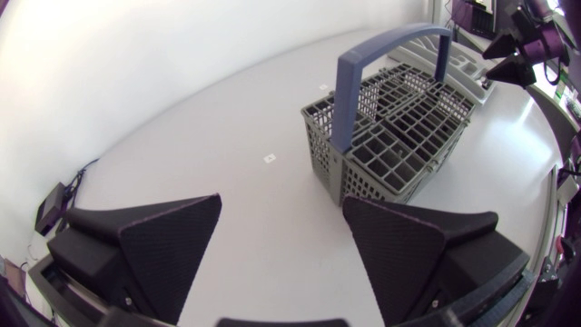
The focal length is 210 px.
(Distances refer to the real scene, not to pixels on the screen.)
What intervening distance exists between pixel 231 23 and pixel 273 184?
0.49m

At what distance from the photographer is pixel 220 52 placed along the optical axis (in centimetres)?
55.6

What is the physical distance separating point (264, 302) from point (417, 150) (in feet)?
0.80

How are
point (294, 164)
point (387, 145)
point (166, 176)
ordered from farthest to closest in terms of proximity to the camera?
point (166, 176) > point (294, 164) > point (387, 145)

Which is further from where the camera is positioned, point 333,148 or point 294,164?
point 294,164

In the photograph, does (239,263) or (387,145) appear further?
(239,263)

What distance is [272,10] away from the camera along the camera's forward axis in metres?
0.55

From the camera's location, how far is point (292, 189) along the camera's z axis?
0.30 metres

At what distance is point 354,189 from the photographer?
20.4 centimetres

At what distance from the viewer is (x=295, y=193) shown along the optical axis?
11.84 inches

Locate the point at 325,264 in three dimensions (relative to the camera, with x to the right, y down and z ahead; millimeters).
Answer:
(54, 144, 221)

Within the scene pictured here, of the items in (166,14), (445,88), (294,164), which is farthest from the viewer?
(166,14)

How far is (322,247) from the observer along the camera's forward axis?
0.24m

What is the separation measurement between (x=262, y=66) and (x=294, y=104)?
0.25 meters

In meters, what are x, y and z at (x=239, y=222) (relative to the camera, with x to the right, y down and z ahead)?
(-0.063, 0.108, 0.283)

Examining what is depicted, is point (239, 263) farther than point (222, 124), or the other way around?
point (222, 124)

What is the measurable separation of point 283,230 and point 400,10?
3.965ft

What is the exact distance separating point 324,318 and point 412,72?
1.154 ft

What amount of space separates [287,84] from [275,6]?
29.7 centimetres

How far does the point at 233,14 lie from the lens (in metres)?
0.50

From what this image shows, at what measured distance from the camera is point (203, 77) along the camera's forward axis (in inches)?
22.79

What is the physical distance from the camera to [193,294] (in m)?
0.21

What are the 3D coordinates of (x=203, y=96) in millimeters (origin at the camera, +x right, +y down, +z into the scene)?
(-228, -151, 558)
